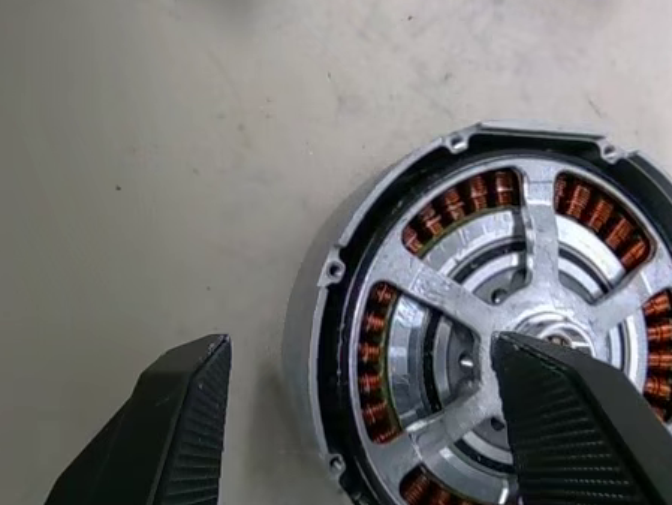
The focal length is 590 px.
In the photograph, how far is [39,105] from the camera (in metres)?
0.116

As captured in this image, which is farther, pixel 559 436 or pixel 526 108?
pixel 526 108

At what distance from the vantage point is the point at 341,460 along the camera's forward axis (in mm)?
109

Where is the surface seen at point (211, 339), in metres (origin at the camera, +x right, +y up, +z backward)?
(-0.021, -0.015, -0.099)

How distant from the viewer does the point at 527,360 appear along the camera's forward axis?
0.090 meters

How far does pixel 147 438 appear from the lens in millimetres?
67

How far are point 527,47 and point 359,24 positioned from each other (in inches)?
1.72

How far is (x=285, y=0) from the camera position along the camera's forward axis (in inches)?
5.23

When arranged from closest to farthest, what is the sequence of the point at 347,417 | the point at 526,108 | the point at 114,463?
the point at 114,463 < the point at 347,417 < the point at 526,108

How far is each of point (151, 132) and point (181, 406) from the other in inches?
2.74

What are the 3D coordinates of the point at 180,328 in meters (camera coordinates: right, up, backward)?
(-0.032, -0.016, -0.120)

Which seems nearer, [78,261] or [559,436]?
[559,436]

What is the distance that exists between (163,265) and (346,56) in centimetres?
6.3

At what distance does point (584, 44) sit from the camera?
0.157m

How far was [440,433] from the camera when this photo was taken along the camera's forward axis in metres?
0.112

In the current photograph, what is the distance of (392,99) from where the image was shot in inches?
5.49

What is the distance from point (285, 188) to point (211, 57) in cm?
3.2

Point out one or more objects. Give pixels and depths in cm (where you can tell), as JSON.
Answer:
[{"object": "spoked rotor", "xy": [527, 322]}, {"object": "motor housing", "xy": [469, 319], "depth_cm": 11.4}]
